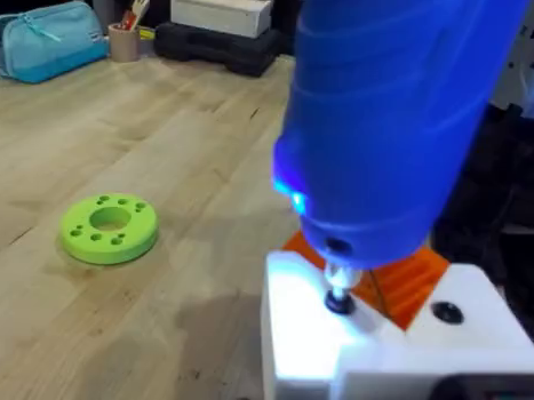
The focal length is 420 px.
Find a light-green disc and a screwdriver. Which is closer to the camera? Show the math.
Light-green disc: pixel (109, 229), depth ≈ 41.1 cm
Screwdriver: pixel (388, 114), depth ≈ 11.2 cm
Comparison: 11.2 < 41.1
Closer to the camera: screwdriver
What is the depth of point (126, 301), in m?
0.349
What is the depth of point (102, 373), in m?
0.295
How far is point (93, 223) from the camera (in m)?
0.405
